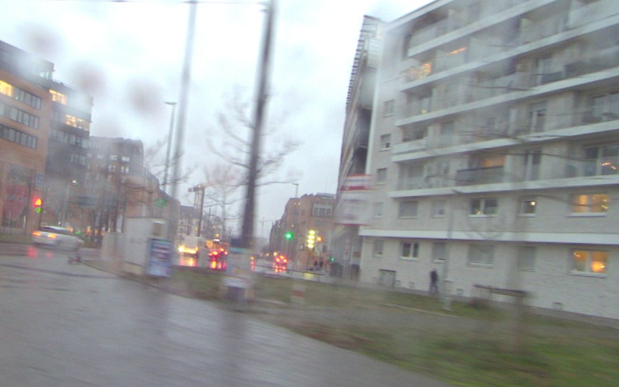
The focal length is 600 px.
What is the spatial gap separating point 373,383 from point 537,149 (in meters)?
5.16

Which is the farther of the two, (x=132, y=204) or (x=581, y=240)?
(x=581, y=240)

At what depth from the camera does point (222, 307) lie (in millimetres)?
12249

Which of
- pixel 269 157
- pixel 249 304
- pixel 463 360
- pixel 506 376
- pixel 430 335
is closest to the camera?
pixel 506 376

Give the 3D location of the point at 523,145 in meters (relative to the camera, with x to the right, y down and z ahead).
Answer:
(3.33, -0.69, 10.43)

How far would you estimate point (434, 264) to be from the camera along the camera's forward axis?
45990mm

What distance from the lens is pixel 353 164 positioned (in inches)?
2339

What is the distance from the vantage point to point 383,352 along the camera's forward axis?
9.31 m

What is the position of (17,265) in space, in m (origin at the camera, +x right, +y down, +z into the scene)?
(-8.92, 2.08, 17.11)

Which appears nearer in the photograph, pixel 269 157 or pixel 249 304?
pixel 249 304

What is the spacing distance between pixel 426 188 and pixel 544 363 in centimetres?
3758

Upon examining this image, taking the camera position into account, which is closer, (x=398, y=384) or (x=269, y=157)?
(x=398, y=384)

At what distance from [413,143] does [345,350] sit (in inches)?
140

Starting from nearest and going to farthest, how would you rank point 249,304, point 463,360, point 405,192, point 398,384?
point 398,384
point 463,360
point 249,304
point 405,192

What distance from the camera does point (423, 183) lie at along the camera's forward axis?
46.8m

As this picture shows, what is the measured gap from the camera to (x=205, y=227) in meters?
34.4

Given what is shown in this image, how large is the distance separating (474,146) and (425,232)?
36.2 metres

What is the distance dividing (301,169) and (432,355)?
8.96m

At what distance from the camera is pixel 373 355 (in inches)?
343

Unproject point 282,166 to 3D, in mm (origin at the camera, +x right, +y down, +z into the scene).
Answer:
(-756, -666, 16172)

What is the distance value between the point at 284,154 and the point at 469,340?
748cm

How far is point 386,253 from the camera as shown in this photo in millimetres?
50986

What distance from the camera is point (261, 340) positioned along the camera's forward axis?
8576mm
